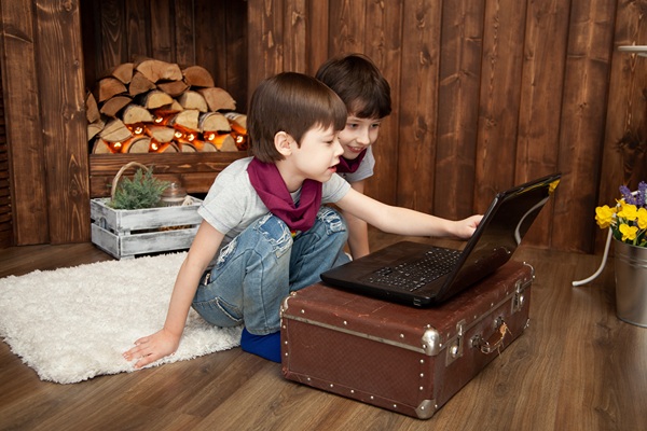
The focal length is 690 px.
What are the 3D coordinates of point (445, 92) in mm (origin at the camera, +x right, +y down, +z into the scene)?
(489, -494, 2756)

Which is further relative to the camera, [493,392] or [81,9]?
[81,9]

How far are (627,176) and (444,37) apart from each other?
0.87 m

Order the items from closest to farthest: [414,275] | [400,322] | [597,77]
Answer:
[400,322] → [414,275] → [597,77]

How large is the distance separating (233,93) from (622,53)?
169 cm

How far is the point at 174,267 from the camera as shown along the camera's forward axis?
2.26 meters

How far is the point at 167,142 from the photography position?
2.88m

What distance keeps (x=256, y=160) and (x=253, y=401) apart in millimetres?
548

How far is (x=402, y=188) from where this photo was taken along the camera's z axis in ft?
9.48

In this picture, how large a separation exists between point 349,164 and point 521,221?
653mm

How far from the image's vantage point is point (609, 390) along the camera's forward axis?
1.50m

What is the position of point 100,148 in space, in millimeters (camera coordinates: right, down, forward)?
(-875, -265, 2707)

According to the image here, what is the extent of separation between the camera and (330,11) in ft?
9.53

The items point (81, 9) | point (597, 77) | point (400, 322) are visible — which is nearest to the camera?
point (400, 322)

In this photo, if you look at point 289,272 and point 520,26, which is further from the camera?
point 520,26

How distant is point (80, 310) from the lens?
6.13 feet

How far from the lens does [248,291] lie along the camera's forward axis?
1572 millimetres

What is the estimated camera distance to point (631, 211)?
1.81 meters

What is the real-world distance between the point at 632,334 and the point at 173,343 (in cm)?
119

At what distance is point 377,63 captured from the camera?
285 centimetres

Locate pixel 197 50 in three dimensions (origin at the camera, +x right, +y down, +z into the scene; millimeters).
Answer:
(-585, -770, 3207)

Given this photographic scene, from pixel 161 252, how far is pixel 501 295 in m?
1.40
